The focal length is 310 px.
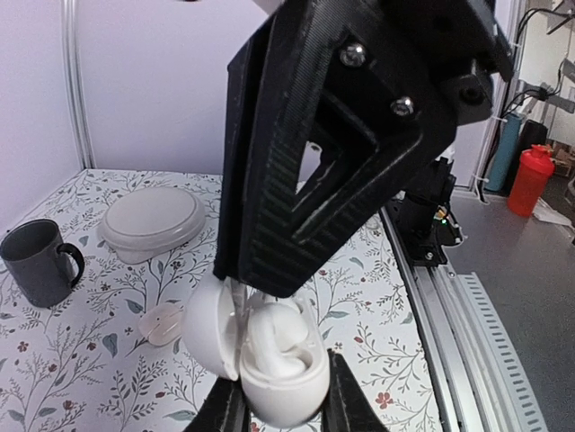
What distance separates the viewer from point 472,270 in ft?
1.394

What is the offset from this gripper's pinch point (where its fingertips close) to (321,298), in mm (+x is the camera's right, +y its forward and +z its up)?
(46, 282, -57)

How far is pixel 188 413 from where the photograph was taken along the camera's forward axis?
23.2cm

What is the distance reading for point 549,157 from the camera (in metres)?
0.525

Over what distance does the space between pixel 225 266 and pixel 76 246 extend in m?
0.473

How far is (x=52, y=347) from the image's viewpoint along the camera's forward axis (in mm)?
261

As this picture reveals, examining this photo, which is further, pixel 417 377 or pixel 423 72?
pixel 417 377

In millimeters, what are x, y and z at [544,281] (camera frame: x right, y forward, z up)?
(457, 395, -121)

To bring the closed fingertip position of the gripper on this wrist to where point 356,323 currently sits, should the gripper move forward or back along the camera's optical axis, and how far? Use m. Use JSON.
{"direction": "forward", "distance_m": 0.248}

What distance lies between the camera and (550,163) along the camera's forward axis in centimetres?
51.9

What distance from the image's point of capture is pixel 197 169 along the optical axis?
71.5cm

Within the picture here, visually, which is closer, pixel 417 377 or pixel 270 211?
pixel 270 211

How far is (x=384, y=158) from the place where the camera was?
0.084 metres

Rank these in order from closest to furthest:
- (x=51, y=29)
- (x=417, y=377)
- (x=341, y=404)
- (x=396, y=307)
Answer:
(x=341, y=404)
(x=417, y=377)
(x=396, y=307)
(x=51, y=29)

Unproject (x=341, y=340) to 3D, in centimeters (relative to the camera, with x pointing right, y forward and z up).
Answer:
(6.4, 31.9, -14.4)

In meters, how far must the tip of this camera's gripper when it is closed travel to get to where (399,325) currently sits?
0.293

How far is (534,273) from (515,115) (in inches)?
15.36

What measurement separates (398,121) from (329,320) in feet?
0.999

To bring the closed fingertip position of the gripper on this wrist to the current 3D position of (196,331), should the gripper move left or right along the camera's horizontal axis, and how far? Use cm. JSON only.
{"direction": "left", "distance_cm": 2.2}

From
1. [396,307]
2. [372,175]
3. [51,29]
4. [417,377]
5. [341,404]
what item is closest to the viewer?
[341,404]

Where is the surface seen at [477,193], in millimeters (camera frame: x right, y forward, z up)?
(482, 664, 45)

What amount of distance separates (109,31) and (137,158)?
33.0 cm

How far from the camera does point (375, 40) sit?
0.069m

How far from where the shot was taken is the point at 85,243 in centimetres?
42.7

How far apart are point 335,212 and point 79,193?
2.193 ft

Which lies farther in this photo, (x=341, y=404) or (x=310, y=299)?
(x=310, y=299)

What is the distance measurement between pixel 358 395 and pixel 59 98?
2.679 feet
